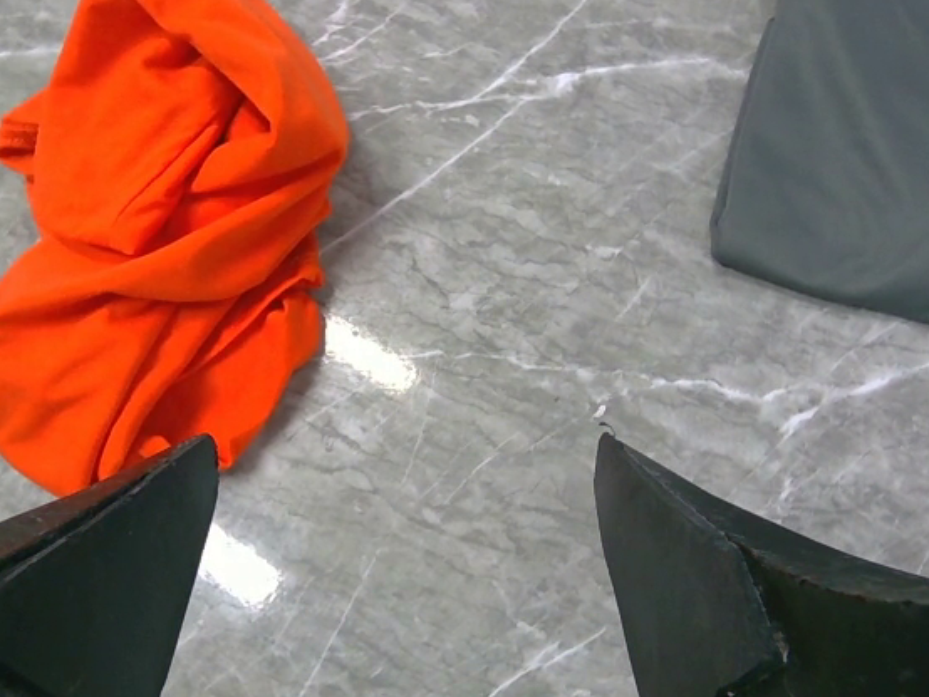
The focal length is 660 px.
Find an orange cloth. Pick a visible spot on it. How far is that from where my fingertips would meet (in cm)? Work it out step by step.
Where the fingertips would meet: pixel (401, 454), depth: about 14.9 cm
Orange cloth: pixel (180, 148), depth: about 30.6 cm
Forward = object depth - fingertip depth = 30.6 - 14.9 = 15.7 cm
Right of the fingertips: about -10.9 cm
Down from the fingertips: about -12.3 cm
Total distance = sqrt(forward^2 + right^2 + down^2) = sqrt(15.7^2 + (-10.9)^2 + (-12.3)^2) = 22.7 cm
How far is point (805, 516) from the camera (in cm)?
29.9
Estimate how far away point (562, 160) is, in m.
0.354
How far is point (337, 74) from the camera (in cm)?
38.1
